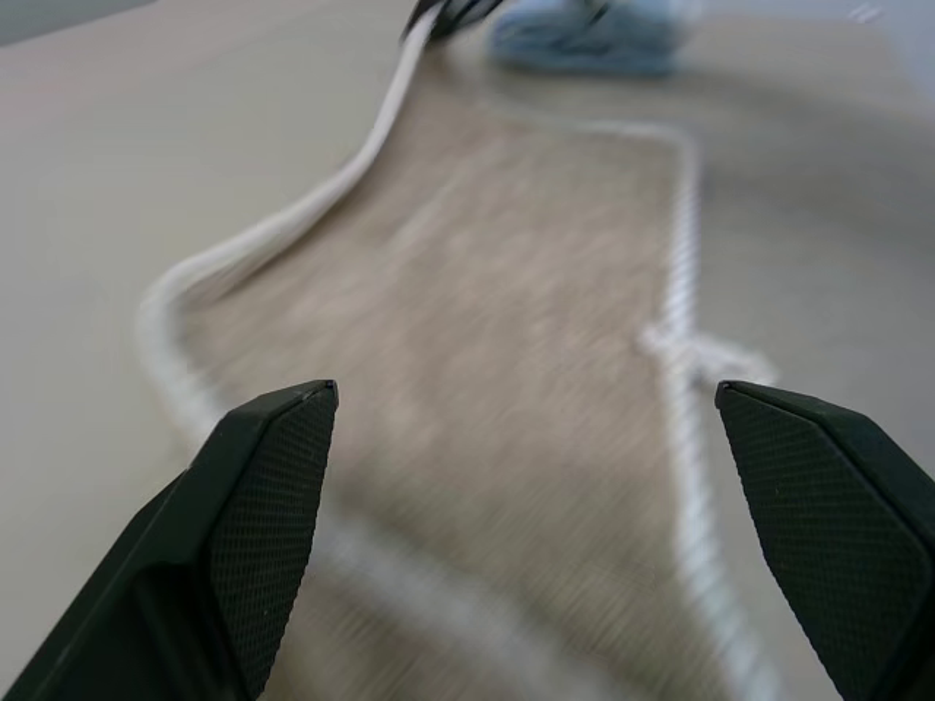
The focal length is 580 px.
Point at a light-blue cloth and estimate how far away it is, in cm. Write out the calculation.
Location: (544, 35)
Edges: (488, 37), (680, 37)
Apparent size = 680 − 488 = 192 px
True size ≈ 14.0 cm
Depth = focal length × true size / apparent size = 580 × 14.0 / 192 = 42.3 cm
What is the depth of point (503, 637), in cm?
13.0
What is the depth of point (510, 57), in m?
0.410
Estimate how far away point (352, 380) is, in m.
0.187
